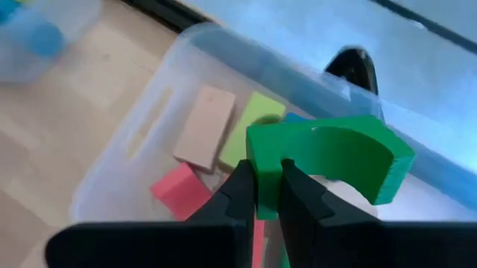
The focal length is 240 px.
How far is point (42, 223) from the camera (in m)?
0.183
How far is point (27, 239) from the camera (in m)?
0.179
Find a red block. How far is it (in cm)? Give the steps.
Pixel: (179, 190)
Opposite edges: (165, 205), (198, 178)
Apparent size = sqrt((198 - 165)^2 + (205 - 178)^2) = 43 px
True size: about 2.8 cm
Distance = focal length * true size / apparent size = 240 * 2.8 / 43 = 15.6 cm
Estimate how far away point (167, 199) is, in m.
0.165
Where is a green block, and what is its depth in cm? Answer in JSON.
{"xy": [346, 149], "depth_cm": 11.5}
